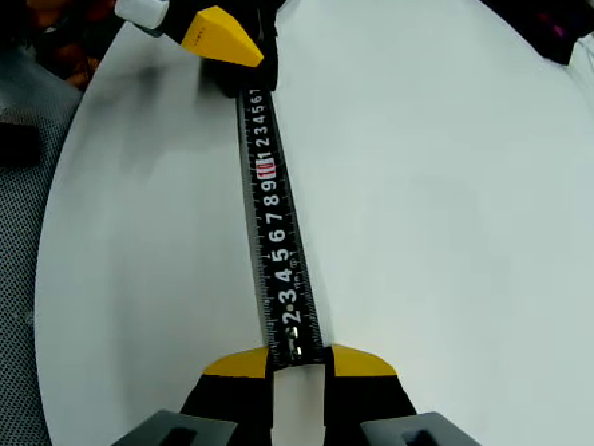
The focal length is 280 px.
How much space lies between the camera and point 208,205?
0.16 m

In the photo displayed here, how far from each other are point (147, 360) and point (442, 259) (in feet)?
0.56

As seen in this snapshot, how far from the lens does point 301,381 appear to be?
123 mm

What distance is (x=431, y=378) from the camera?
116 millimetres

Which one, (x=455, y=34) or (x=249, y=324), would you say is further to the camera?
(x=455, y=34)

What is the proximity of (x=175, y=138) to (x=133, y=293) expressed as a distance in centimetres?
11.0

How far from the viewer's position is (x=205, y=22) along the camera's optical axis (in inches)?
5.11

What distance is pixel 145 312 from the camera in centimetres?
14.0

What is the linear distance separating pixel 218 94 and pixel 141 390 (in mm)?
211

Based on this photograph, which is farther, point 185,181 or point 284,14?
point 284,14

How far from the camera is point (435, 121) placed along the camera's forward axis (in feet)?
0.55

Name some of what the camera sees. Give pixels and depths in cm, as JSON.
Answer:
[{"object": "blade", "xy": [274, 227], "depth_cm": 12.9}]

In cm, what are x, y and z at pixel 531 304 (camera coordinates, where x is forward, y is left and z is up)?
(12.2, -14.0, -5.2)

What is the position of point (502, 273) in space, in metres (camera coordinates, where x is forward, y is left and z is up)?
(0.130, -0.118, -0.031)

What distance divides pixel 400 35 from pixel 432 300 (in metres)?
0.23

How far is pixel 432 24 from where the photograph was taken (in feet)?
0.71

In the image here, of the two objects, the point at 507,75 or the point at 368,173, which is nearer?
the point at 368,173

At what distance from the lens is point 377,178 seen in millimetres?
156
